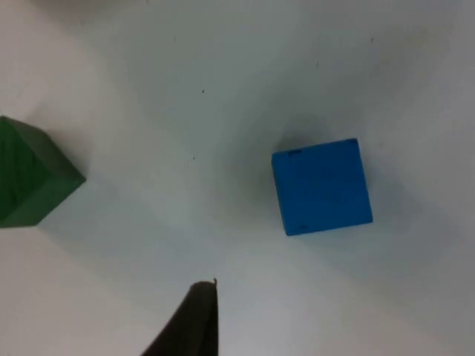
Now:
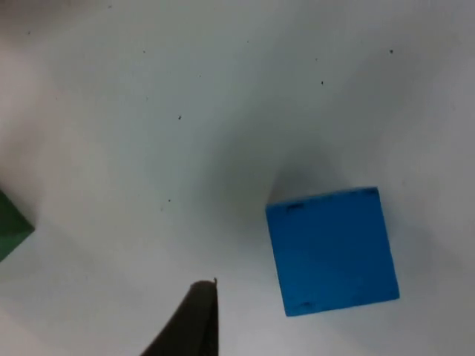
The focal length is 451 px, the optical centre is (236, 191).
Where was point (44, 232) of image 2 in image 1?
[94, 182]
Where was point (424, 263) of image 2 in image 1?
[397, 209]
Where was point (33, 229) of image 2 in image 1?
[85, 179]
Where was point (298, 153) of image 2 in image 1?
[297, 121]
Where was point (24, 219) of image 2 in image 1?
[76, 170]
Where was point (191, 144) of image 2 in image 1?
[212, 113]
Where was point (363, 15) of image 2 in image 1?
[350, 12]
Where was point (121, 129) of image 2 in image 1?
[156, 100]
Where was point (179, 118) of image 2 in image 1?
[203, 92]
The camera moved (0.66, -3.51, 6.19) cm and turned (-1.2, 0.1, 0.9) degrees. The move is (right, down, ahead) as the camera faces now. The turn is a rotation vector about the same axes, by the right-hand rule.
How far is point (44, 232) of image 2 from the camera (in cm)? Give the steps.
Same point in image 1: (94, 182)
Lens distortion: small
Without the rotation = (94, 182) rotated by (1.2, -0.1, -0.9) degrees = (93, 175)
Shift in y = 175 - 232 = -57 px
Pixels from centre = 175 - 191 = -16 px
Depth = (focal length × move down - pixels from centre × move ahead) / shift = (451 × (-3.51) - (-16) × 6.19) / (-57) = (-1583.01 - (-99.04)) / (-57) = -1483.97 / (-57) = 26.0 cm
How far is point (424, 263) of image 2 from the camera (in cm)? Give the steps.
Same point in image 1: (397, 209)
Lens distortion: small
Without the rotation = (397, 209) rotated by (1.2, -0.1, -0.9) degrees = (396, 197)
Shift in y = 197 - 263 = -66 px
Pixels from centre = 197 - 191 = 6 px
Depth = (focal length × move down - pixels from centre × move ahead) / shift = (451 × (-3.51) - 6 × 6.19) / (-66) = (-1583.01 - 37.14) / (-66) = -1620.15 / (-66) = 24.5 cm
